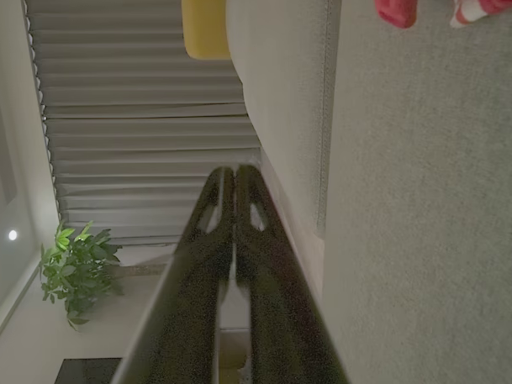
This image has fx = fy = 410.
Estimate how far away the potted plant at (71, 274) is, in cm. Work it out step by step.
True size ~ 66.4 cm
Edges: (43, 297), (111, 244)
Apparent size = sqrt((111 - 43)**2 + (297 - 244)**2) = 86 px
Depth = focal length * true size / apparent size = 410 * 66.4 / 86 = 316.6 cm
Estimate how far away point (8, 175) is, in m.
3.750
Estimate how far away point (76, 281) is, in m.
3.324
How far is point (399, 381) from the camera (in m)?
0.242
